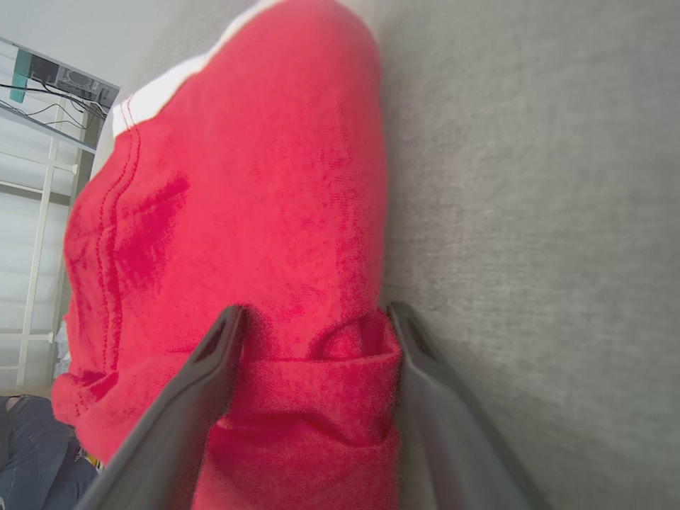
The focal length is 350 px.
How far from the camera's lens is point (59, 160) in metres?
1.891

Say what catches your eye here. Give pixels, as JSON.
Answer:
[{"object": "red cloth", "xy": [240, 197]}]

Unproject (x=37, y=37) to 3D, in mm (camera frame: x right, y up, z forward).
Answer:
(-703, 509, 769)

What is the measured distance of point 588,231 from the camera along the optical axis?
0.228ft

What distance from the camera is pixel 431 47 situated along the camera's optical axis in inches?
4.13

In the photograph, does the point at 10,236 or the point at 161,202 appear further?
the point at 10,236

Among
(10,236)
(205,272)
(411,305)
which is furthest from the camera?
(10,236)

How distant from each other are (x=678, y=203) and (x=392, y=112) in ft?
0.240

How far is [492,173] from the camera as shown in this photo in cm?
8.4

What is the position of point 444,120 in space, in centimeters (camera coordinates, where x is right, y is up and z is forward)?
(2.7, 3.5, 9.7)

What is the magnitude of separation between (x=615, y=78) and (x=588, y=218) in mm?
27

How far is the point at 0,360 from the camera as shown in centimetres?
170.2

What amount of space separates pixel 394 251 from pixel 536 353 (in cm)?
4.3

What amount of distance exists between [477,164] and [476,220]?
0.045 ft

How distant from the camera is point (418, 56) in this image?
0.354 ft

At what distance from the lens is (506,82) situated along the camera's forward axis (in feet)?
0.284

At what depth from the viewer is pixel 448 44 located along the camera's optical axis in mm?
101
